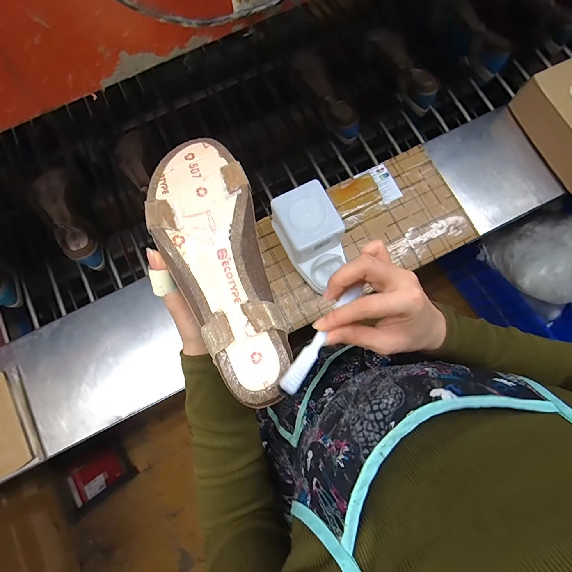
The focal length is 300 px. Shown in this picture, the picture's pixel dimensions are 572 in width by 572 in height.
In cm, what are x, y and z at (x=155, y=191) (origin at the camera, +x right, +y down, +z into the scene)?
(-11.7, -8.5, 27.1)

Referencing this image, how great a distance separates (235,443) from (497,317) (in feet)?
4.261

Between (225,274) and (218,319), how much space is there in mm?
38

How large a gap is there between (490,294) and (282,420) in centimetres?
117.5

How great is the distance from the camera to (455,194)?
0.647m

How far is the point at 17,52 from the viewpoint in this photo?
22.6cm

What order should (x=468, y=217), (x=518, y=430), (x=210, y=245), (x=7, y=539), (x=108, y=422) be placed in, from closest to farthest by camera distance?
(x=518, y=430) < (x=210, y=245) < (x=108, y=422) < (x=468, y=217) < (x=7, y=539)

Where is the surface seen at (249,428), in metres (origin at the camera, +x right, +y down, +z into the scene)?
(-0.039, 0.152, 0.325)

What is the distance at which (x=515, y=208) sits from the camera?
0.642 meters

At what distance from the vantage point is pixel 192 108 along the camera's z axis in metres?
0.966

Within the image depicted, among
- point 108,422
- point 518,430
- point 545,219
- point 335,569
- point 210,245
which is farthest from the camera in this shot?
point 545,219

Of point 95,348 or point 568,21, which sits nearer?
point 95,348

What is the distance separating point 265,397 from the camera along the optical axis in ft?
0.810

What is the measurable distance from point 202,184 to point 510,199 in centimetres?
68.3

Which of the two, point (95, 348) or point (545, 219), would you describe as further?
point (545, 219)

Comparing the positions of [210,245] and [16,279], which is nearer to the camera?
[210,245]

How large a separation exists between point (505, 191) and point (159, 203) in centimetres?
71.8

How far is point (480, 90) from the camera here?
764 mm

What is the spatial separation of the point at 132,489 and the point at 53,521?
1.516ft

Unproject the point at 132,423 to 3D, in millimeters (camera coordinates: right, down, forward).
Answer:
(-681, 610, 1348)

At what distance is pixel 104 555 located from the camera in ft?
4.095

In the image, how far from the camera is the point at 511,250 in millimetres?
997

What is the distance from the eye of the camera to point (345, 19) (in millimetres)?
887
